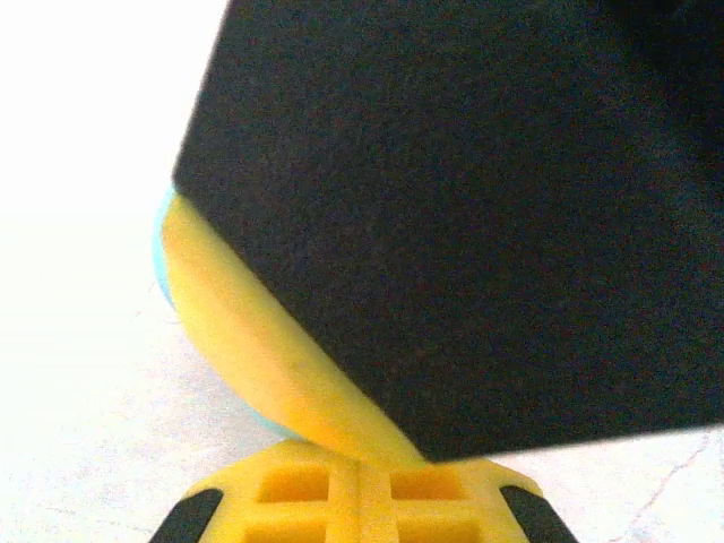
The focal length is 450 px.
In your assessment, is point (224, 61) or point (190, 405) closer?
point (224, 61)

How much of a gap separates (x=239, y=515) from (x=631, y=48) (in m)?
0.06

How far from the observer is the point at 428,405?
39 millimetres

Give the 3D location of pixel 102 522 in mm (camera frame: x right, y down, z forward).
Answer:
(-57, 56, 99)

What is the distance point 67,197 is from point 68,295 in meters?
0.04

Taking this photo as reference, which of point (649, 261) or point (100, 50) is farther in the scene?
point (100, 50)

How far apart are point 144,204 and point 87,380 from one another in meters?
0.07

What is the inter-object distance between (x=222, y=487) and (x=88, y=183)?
13.1 centimetres

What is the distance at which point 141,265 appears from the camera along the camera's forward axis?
5.50 inches

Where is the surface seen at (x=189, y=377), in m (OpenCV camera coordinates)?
(-0.046, 0.029, 0.123)

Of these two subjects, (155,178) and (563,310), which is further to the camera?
(155,178)

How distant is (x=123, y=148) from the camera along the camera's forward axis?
0.549 ft

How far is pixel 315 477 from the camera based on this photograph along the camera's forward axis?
0.230ft

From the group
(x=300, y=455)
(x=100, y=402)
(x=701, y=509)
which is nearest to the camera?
(x=300, y=455)

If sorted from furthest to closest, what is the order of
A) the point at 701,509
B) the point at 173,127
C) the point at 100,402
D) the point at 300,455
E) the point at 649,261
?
1. the point at 173,127
2. the point at 701,509
3. the point at 100,402
4. the point at 300,455
5. the point at 649,261

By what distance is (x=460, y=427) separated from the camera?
0.128ft

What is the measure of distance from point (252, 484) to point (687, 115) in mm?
66

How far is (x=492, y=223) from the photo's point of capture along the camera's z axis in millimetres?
32

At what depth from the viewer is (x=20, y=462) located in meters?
0.10

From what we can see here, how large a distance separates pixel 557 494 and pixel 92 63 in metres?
0.24

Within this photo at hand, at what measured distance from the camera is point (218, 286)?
0.132 feet

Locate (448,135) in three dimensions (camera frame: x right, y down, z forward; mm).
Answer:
(6, -10, 31)

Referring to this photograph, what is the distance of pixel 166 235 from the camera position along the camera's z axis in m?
0.04
